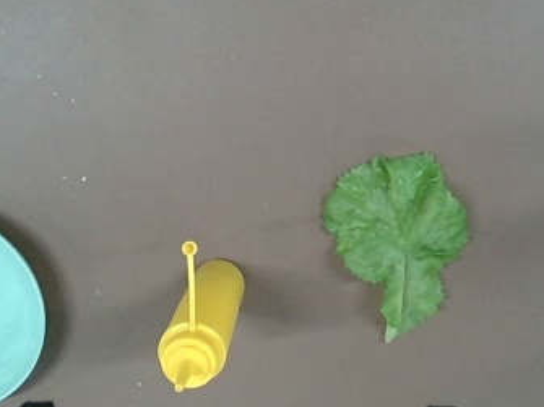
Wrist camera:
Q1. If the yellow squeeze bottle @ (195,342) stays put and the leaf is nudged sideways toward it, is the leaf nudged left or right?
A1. Left

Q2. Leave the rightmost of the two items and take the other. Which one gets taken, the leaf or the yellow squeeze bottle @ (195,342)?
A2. The yellow squeeze bottle

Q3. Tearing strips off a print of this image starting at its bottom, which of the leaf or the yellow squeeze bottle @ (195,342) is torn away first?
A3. The yellow squeeze bottle

